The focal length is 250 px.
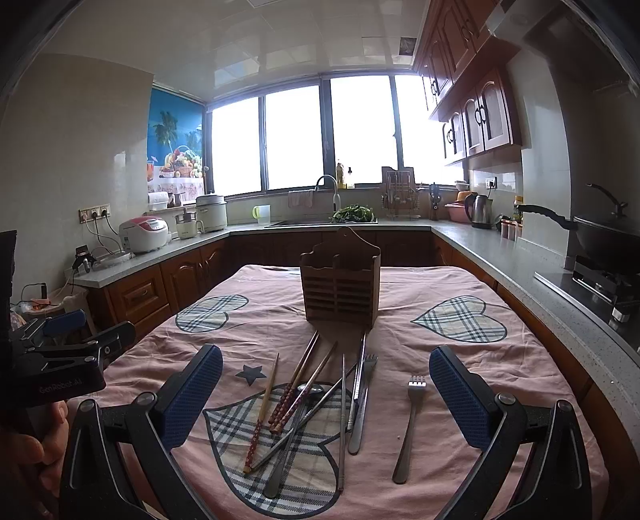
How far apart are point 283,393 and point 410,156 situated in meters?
2.262

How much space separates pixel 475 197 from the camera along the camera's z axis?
4.506 feet

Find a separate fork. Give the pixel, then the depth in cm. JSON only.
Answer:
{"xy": [410, 424], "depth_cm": 23.6}

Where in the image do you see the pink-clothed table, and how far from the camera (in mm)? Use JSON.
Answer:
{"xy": [480, 360], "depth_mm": 315}

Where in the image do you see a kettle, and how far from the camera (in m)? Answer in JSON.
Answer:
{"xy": [480, 210], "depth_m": 1.344}

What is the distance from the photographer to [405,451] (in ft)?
0.661

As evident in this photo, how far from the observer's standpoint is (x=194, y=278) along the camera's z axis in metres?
1.371

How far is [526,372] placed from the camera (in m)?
0.261

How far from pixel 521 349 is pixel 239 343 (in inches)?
19.84

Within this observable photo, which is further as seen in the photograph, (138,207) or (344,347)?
(138,207)

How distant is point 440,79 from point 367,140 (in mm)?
985

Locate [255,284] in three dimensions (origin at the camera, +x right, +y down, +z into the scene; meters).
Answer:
(-0.213, 0.030, 0.728)

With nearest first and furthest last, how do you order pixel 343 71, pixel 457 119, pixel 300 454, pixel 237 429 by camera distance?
pixel 300 454 < pixel 237 429 < pixel 457 119 < pixel 343 71

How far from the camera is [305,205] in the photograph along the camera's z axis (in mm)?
2093

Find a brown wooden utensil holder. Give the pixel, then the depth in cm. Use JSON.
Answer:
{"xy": [339, 280], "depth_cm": 45.8}

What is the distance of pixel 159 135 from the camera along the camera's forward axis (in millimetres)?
1553

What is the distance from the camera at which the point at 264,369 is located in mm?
352

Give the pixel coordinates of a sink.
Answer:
[320,222]

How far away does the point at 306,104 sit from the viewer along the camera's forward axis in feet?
6.614

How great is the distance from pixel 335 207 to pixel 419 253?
2.609 feet

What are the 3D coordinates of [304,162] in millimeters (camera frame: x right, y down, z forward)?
(-200, -1082, 2209)

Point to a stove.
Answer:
(603,283)

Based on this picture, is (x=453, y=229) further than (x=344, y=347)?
Yes
